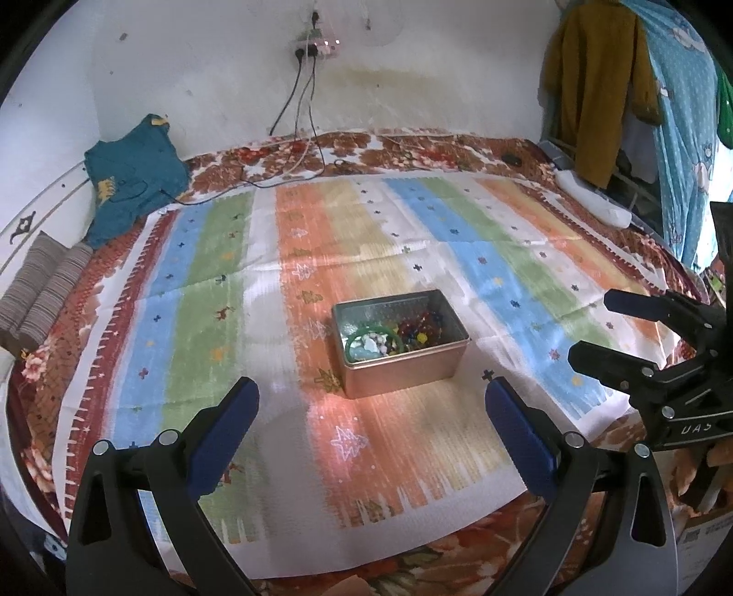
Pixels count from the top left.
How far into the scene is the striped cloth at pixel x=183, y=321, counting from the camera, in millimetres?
370 millimetres.
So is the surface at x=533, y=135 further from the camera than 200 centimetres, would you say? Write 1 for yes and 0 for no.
0
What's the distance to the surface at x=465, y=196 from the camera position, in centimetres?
75.2 centimetres.
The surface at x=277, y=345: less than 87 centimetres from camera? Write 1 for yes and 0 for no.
1
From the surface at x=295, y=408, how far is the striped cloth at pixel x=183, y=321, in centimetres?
24.6 centimetres.
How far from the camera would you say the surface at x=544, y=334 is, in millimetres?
385 millimetres.
